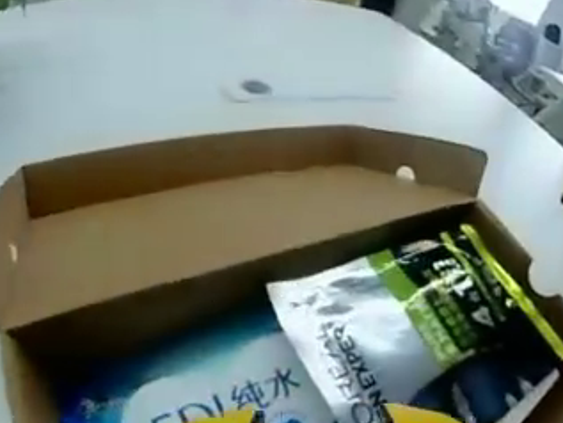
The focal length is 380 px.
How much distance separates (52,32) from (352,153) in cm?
58.8

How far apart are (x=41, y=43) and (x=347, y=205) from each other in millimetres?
594

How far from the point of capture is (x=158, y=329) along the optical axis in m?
0.163

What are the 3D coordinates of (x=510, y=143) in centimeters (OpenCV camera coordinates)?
(41.4, -13.5, 58.7)

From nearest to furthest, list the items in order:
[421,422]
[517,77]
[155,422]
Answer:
[421,422], [155,422], [517,77]

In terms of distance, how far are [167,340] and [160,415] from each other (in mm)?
37

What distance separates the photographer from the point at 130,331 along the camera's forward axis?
0.500 ft

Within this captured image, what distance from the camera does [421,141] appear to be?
29.4 cm

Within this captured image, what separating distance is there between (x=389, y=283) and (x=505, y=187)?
0.374 metres

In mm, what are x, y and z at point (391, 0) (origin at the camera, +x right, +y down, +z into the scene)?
(954, -1975, 2977)

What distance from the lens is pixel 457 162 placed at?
266 millimetres

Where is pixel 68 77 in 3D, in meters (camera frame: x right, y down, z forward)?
(-0.288, -0.183, 0.422)

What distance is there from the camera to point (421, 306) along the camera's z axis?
7.38 inches

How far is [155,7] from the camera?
683 mm

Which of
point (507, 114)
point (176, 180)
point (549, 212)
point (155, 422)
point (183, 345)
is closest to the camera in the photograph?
point (155, 422)

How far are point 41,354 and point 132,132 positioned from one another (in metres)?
0.275

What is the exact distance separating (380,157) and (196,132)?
189 mm

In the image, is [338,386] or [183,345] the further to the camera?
[183,345]

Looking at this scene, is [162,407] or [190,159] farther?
[190,159]

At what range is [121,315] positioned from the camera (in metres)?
0.144

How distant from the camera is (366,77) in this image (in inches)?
23.81

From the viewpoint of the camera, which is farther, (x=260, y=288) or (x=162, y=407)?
(x=260, y=288)

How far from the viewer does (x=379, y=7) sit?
3.036 m
